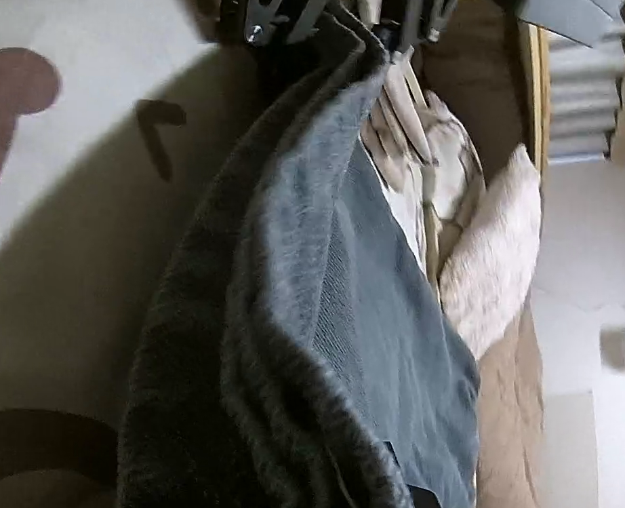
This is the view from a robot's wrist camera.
What's the z-distance of the fluffy pillow from the camera?
The depth is 69.6 centimetres.
Can you tell how far the surface at column 182, row 205 is from the camera?
That's 12.6 centimetres.
